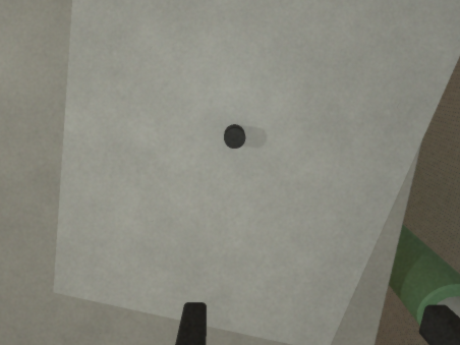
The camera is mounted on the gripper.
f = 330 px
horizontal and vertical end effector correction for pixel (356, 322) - right: 18 cm, down: 27 cm
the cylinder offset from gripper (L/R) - left: 1 cm
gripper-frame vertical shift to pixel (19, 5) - up: 16 cm
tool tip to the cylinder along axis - 29 cm
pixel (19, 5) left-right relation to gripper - left
